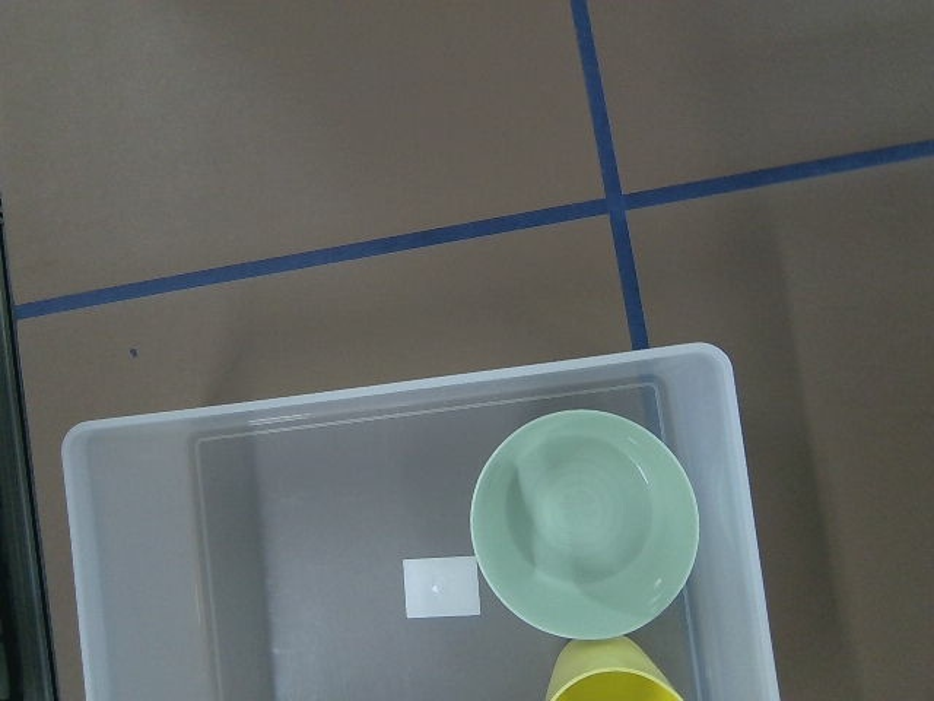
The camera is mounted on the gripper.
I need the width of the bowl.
12.2 cm
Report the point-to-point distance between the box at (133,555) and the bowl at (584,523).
28.0 cm
